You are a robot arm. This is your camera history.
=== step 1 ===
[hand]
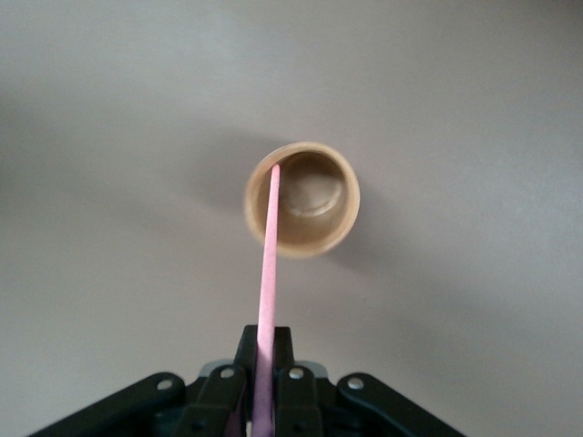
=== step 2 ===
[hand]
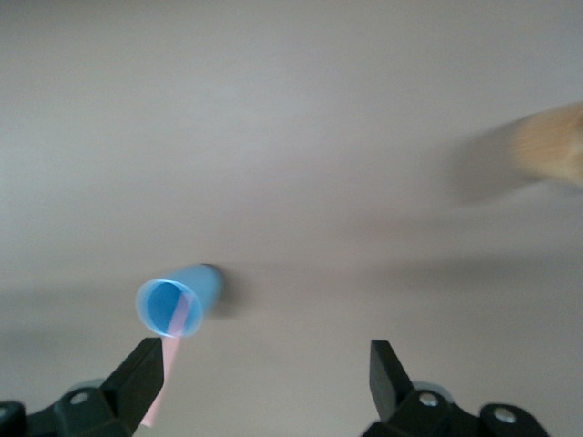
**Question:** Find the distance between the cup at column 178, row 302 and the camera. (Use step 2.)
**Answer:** Roughly 510mm.

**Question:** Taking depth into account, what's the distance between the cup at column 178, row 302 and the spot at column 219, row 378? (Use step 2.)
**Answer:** Estimated: 169mm.

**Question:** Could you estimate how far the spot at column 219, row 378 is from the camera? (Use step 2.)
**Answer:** 583mm from the camera.

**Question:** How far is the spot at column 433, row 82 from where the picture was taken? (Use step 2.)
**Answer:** Estimated at 435mm.

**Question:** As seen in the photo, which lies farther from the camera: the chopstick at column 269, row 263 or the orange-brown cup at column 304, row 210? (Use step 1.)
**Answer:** I think the orange-brown cup.

